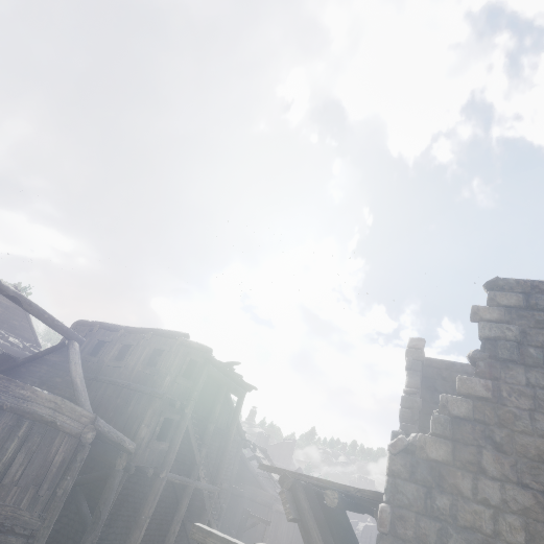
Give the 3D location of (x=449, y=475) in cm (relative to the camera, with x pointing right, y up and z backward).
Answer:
(311, -354, -579)

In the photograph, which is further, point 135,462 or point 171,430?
point 171,430

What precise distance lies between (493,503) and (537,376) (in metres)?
2.40

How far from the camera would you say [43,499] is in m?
11.2

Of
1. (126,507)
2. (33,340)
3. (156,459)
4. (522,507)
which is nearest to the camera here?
(522,507)

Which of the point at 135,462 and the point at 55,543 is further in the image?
the point at 55,543

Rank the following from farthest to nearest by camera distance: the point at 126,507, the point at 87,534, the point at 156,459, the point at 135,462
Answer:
the point at 126,507, the point at 156,459, the point at 135,462, the point at 87,534

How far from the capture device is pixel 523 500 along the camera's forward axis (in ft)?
17.3

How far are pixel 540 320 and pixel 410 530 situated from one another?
474cm

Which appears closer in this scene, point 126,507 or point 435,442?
point 435,442

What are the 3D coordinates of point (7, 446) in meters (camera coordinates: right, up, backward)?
(-7.60, -5.02, -10.39)

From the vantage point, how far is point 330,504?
631 cm

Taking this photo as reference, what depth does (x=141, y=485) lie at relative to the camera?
17.5 m

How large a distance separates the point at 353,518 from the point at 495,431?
7000cm

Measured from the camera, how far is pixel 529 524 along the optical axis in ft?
16.8

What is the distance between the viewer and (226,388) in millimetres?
19818

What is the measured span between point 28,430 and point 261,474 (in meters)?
20.6

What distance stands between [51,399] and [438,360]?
13.3 m

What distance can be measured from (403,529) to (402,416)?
166 inches

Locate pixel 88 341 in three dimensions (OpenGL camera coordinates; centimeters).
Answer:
(-1046, -398, -2008)

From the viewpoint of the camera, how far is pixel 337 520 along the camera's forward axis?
8.69 m

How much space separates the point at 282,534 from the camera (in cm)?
2601

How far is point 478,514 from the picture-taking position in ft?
17.7
